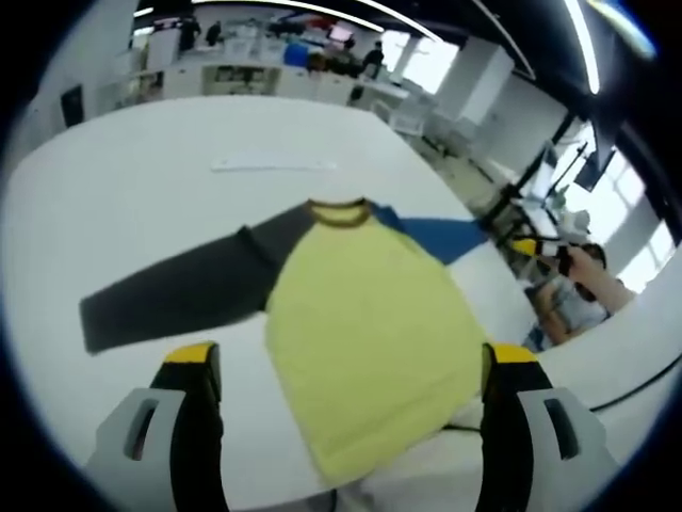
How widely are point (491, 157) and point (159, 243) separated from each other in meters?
5.144

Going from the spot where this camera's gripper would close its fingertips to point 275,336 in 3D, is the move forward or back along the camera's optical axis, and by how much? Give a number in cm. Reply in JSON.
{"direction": "forward", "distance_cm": 12.9}

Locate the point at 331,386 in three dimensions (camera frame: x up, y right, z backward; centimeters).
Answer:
(-16.4, -2.2, -23.8)

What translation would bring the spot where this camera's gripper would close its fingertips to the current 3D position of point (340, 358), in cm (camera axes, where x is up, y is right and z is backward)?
(-8.6, -0.9, -14.0)

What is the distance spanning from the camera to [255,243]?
32.4 cm

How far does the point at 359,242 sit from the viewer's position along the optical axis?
1.326ft

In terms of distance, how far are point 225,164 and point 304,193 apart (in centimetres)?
19.5

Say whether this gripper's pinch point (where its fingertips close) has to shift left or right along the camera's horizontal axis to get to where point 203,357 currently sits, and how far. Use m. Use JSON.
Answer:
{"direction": "left", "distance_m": 0.060}

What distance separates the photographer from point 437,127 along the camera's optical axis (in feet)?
9.603

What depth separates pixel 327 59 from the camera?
1.709m

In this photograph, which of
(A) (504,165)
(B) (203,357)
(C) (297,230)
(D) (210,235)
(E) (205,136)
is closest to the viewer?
(B) (203,357)

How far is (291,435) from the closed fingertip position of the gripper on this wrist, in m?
0.178

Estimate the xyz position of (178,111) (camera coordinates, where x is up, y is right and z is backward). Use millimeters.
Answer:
(497, -612, -515)

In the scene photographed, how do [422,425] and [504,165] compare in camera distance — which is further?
[504,165]

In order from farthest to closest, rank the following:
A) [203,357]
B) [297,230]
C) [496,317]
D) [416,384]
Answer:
[496,317], [297,230], [416,384], [203,357]

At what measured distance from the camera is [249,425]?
176 mm

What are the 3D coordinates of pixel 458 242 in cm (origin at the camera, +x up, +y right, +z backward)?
(2.1, 27.8, -53.2)

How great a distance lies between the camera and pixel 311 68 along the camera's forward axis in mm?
1686

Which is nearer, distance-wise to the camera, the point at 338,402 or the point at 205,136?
the point at 338,402

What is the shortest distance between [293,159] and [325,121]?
1.190ft

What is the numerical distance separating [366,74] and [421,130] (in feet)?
5.211

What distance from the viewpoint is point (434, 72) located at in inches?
146.35

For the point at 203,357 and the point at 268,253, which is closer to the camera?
the point at 203,357

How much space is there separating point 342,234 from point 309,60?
2264 mm

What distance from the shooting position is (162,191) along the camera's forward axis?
12.37 inches

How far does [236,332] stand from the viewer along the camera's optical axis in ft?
0.786

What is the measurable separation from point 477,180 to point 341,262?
4.185m
